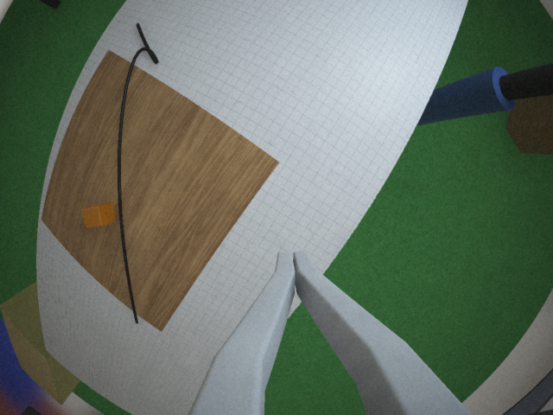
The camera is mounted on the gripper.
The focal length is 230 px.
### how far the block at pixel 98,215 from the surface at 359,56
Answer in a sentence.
A string stretched from the block at pixel 98,215 to the surface at 359,56 would measure 44.7 cm.

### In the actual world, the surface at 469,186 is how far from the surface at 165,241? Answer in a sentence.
A string stretched from the surface at 469,186 to the surface at 165,241 would measure 175.7 cm.

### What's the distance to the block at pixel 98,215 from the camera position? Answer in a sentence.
From the lens, the block at pixel 98,215 is about 27.7 cm away.

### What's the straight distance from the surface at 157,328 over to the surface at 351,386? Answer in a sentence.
The surface at 157,328 and the surface at 351,386 are 202.1 cm apart.

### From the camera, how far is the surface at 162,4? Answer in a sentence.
The image puts the surface at 162,4 at a depth of 24.7 cm.

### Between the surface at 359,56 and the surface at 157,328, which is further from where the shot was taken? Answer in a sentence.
When the surface at 157,328 and the surface at 359,56 are compared by camera distance, the farther is the surface at 157,328.

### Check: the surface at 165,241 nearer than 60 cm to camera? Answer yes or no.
yes

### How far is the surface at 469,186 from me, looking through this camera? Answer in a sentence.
The camera is separated from the surface at 469,186 by 121.4 cm.

